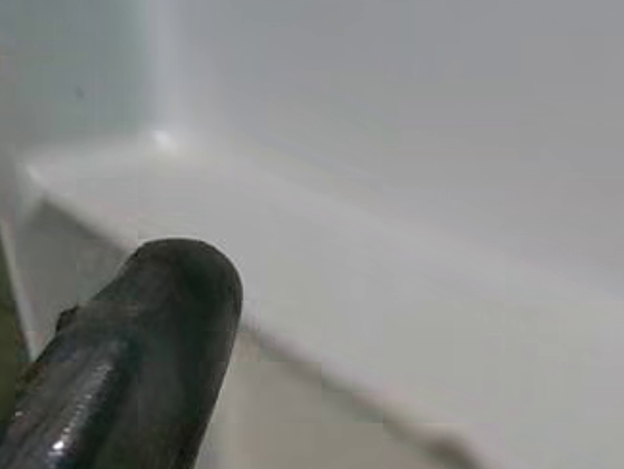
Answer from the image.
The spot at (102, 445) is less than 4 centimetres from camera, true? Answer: no
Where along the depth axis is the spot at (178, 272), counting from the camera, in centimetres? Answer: 8.9 centimetres
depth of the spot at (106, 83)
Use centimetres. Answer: 35.7 centimetres
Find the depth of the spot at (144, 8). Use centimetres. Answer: 35.8 centimetres
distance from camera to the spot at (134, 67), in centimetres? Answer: 36.4 centimetres
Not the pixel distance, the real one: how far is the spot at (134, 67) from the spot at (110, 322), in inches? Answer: 12.1 inches
